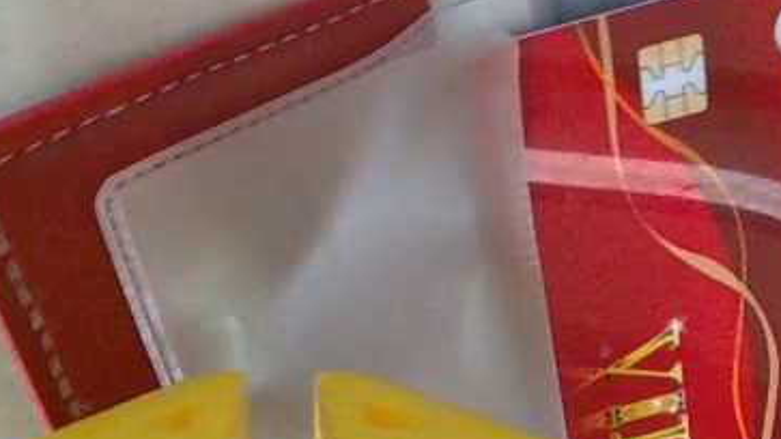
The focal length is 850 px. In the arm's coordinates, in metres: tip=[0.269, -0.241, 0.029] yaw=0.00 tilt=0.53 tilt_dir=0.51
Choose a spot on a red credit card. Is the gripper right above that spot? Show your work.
Red credit card: pixel (698, 222)
Spot straight below the gripper: (254, 385)
Error right in the image ≈ 0.062 m
Error up in the image ≈ 0.013 m
Image right, in the arm's axes = (cos(yaw), sin(yaw)) = (cos(0.00), sin(0.00)) = (1.000, 0.000)
Image up, in the arm's axes = (-sin(yaw), cos(yaw)) = (0.000, 1.000)
Move = error right × image right + error up × image up = 0.062 × (1.000, 0.000) + 0.013 × (0.000, 1.000) = (0.062, 0.013) m
Target = tip + move = (0.269, -0.241) + (0.062, 0.013) = (0.331, -0.228) m
Length of the move = √(0.062² + 0.013²) = 0.063 m
Lined up (within 0.02 m)? 0.063 ≥ 0.02, so no
